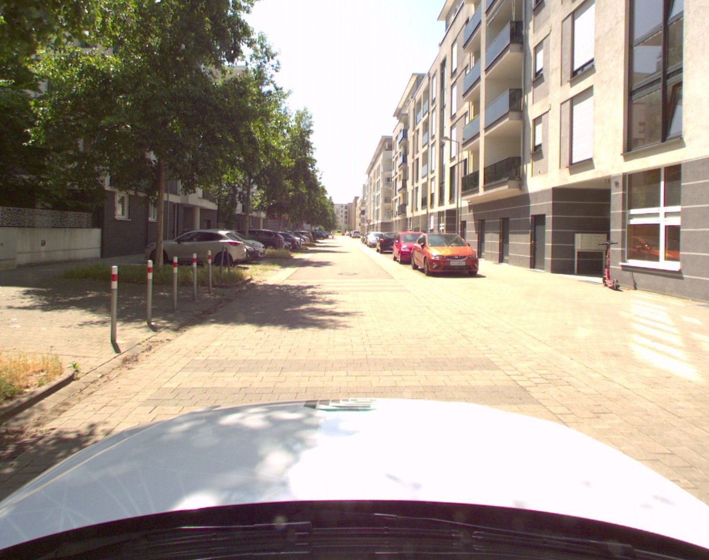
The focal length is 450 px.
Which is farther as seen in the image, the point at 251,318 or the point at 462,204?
the point at 462,204

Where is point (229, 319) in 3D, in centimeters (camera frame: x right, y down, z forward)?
(-221, 67, 784)

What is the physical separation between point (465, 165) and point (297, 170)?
14.6 meters

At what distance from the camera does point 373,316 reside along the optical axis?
8.15 metres

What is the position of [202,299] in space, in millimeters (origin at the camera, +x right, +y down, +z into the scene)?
(-3428, 406, 9943)

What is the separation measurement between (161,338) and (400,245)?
15.4 m

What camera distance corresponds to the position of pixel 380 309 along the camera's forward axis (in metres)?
8.85

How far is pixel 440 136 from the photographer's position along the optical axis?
111 ft

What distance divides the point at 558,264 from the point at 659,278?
5408mm

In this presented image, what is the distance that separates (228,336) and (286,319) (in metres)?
1.43

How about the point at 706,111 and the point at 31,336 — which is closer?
the point at 31,336

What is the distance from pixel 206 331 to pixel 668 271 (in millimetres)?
10251

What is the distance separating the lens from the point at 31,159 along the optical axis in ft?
46.9

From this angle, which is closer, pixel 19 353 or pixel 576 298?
pixel 19 353

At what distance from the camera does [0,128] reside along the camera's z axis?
12.5 meters

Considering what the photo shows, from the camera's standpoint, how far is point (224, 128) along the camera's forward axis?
11.1 m

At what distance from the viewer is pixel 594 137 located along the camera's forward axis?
13277mm

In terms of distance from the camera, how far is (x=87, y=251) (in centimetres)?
1829

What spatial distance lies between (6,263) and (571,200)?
18869mm

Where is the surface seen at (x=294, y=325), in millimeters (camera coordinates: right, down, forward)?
(-1003, 722, 7394)

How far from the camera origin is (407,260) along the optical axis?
67.3ft

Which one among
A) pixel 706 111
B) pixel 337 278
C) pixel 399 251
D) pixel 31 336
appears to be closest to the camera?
pixel 31 336

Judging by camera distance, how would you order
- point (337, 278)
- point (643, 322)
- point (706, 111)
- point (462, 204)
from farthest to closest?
point (462, 204) → point (337, 278) → point (706, 111) → point (643, 322)
